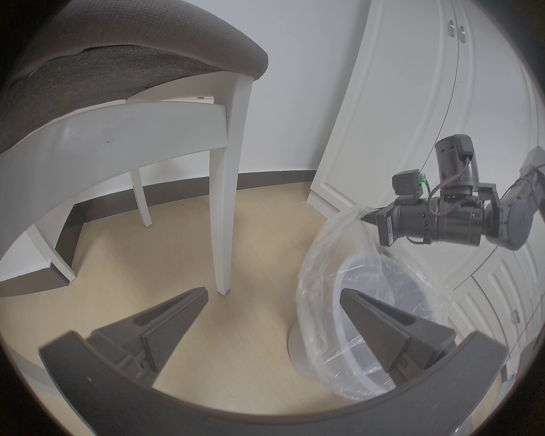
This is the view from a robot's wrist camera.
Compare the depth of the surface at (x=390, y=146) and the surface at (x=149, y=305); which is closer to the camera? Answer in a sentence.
The surface at (x=149, y=305) is closest.
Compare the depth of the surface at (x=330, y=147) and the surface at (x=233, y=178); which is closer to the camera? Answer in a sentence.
The surface at (x=233, y=178) is closest.
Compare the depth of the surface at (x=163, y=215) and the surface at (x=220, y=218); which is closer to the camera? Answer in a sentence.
The surface at (x=220, y=218) is closest.
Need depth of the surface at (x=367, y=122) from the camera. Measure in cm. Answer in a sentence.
It's 44.2 cm away.
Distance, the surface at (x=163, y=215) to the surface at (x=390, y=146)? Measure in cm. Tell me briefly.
Roughly 89.2 cm.
